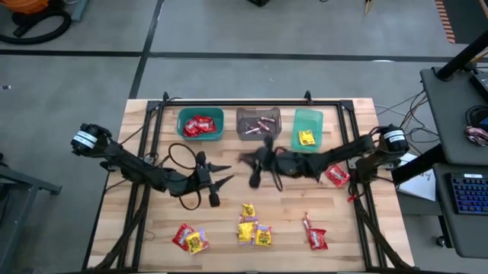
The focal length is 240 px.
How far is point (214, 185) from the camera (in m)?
0.805
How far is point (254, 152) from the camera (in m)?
0.837
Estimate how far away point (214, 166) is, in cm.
83.1
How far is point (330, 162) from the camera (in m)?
0.741
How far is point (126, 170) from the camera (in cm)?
87.2
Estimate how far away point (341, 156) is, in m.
0.711
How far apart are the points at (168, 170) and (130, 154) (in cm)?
13.4
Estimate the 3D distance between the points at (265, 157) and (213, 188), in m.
0.205
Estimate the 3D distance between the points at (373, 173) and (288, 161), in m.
0.380
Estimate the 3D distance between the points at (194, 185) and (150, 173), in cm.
14.3
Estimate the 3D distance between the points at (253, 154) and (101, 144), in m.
0.476
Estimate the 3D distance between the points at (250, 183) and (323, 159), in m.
0.241
